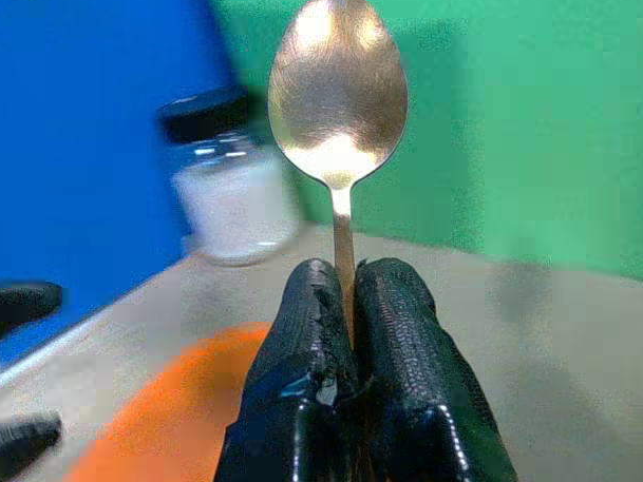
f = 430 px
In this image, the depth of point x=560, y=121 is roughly 26.0 centimeters.
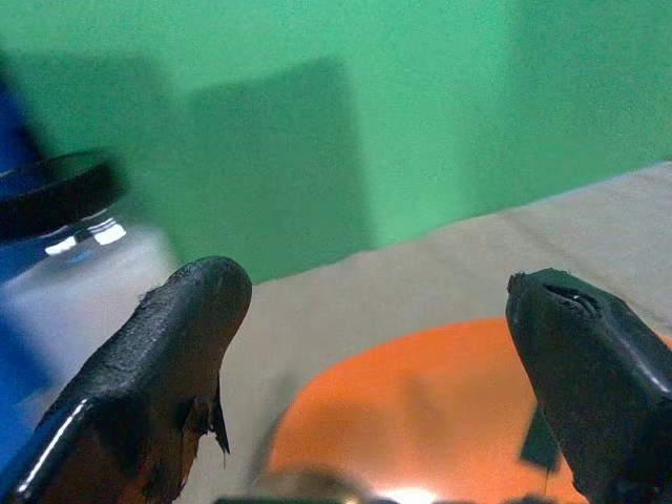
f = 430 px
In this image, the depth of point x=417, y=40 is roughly 33.6 centimeters.
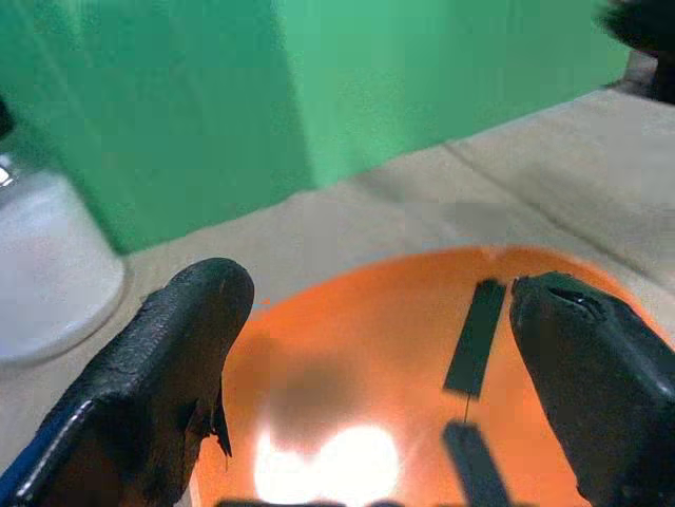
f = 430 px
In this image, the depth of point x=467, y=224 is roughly 32.5 centimeters.
